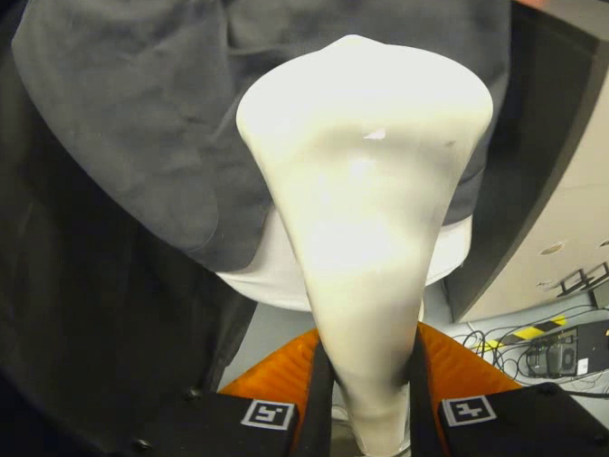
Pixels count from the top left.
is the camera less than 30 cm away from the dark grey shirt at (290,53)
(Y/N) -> Y
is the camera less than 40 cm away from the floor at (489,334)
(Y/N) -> N
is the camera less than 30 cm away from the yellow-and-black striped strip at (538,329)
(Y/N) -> N
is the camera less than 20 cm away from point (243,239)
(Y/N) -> N
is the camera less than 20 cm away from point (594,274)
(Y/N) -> N
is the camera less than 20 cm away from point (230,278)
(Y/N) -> N
